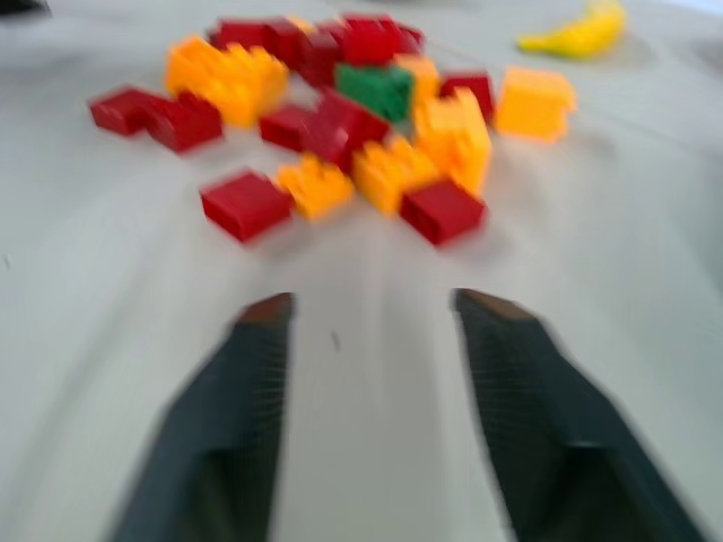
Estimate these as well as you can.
### Give me the depth of the point at (42,442). I need it in m.
Close to 0.137 m.

### Which is farther out, the point at (138,330) or the green block at pixel (376,87)?
My answer is the green block at pixel (376,87).

### The point at (166,308) is how far from the camera? I need it in m.
It's roughly 0.179 m from the lens.

### Checking: how far is the point at (107,111) from my camera right now? I need it in m.
Around 0.254 m.

### Checking: how far is the point at (267,206) from my camera right now? I need it in m.
About 0.202 m.

